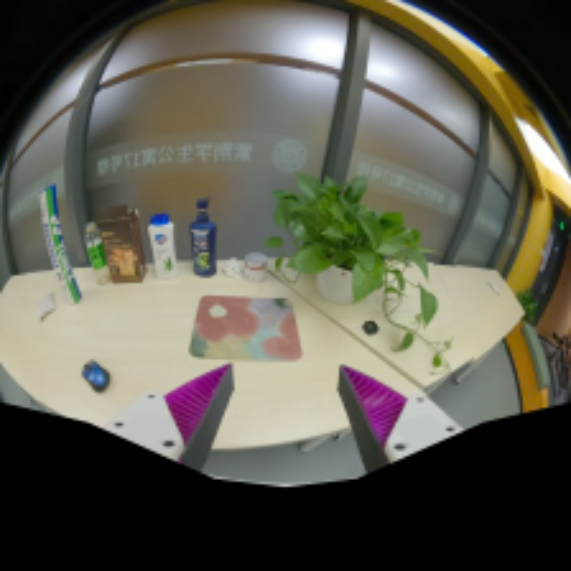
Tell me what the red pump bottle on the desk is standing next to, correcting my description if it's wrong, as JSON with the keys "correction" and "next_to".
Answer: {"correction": "The pump bottle is dark blue, not red.", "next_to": "a white bottle with a blue cap"}
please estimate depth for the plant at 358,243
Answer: Estimated at 535 millimeters.
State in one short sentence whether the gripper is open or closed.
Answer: The gripper is open.
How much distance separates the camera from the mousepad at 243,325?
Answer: Somewhere near 541 millimeters.
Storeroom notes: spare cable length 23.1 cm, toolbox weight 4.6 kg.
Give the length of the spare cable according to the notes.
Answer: 23.1 cm
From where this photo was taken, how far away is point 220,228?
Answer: Close to 791 millimeters.
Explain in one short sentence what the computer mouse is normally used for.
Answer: It is used to move a pointer and click on things on a computer screen.
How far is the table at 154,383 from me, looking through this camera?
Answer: 365 millimeters from the camera.
